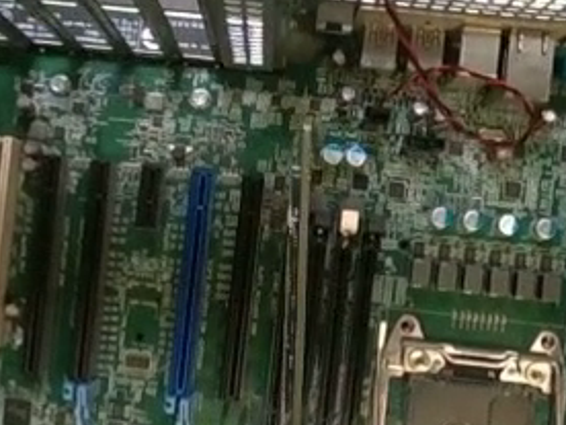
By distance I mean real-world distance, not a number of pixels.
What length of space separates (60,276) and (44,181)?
0.129 feet

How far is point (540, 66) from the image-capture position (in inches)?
11.94

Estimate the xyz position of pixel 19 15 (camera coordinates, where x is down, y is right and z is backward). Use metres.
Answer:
(-0.069, -0.092, -0.279)

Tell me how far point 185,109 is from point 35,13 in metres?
0.076

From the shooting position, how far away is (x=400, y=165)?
0.330 meters

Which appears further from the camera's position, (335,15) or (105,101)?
(105,101)

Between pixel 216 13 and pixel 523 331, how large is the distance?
0.177 metres

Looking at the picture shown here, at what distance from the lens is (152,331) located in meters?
0.325

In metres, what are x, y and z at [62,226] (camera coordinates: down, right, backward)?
(0.006, -0.090, -0.323)

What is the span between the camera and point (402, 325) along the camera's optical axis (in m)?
0.327

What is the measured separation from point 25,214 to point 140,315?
6.3cm

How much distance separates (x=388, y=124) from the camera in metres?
0.331

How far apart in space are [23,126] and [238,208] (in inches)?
3.77

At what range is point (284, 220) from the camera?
1.077ft

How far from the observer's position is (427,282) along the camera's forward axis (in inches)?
12.71

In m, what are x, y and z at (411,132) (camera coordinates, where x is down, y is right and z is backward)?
(-0.032, 0.051, -0.330)

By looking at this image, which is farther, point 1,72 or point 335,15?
point 1,72

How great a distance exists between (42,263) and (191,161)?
7.3 centimetres

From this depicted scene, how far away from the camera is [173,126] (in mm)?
329

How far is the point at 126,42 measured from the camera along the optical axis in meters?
0.305

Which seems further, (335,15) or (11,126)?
(11,126)
